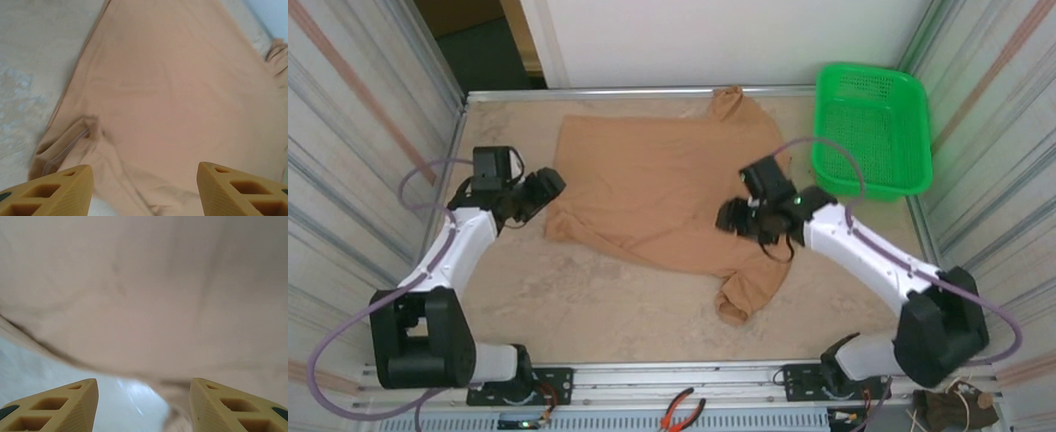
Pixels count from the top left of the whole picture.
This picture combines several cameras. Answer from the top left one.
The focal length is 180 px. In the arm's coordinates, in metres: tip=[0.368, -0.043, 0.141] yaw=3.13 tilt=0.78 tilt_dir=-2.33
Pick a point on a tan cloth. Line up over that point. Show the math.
Tan cloth: at (171, 90)
Going straight down, the gripper lands at: (82, 144)
Gap right in the image ≈ 0.129 m
Gap up in the image ≈ 0.075 m
Image right, in the arm's axes = (cos(yaw), sin(yaw)) = (cos(3.13), sin(3.13)) = (-1.000, 0.012)
Image up, in the arm's axes = (-sin(yaw), cos(yaw)) = (-0.012, -1.000)
Move = gap right · image right + gap up · image up = 0.129 · (-1.000, 0.012) + 0.075 · (-0.012, -1.000) = (-0.130, -0.073) m
Goal = tip + move = (0.368, -0.043) + (-0.130, -0.073) = (0.238, -0.116) m
Distance to move = √((-0.130)² + (-0.073)²) = 0.149 m
Lined up to begin with (within 0.02 m)? 0.149 ≥ 0.02, so no
